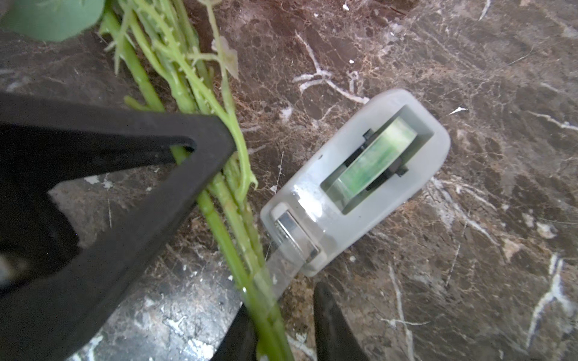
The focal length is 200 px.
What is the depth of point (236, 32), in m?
0.18
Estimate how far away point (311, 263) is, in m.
0.12
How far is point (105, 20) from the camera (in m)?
0.08
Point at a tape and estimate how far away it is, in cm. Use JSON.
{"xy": [431, 162], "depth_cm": 11.2}
